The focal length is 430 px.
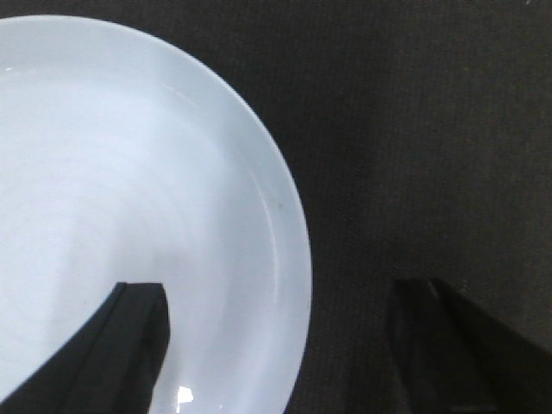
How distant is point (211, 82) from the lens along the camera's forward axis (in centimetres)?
15.6

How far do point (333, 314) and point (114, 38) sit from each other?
132 mm

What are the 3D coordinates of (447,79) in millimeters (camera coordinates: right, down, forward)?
(73, -48, 183)

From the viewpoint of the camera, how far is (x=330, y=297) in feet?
0.550

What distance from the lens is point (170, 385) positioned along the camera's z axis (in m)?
0.152

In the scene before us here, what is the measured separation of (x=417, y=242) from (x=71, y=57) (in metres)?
0.151

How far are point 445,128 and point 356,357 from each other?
0.328 feet

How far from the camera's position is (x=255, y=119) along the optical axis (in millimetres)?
156

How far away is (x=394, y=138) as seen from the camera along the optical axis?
0.178 meters

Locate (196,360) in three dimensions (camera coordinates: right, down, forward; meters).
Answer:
(-0.028, 0.060, 0.153)

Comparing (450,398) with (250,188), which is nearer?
(450,398)

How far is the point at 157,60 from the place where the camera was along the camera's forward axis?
0.518ft

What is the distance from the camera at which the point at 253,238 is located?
0.156m

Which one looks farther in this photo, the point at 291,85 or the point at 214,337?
the point at 291,85

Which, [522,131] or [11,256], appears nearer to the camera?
[11,256]

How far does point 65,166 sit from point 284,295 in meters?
0.097

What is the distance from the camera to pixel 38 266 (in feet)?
0.511
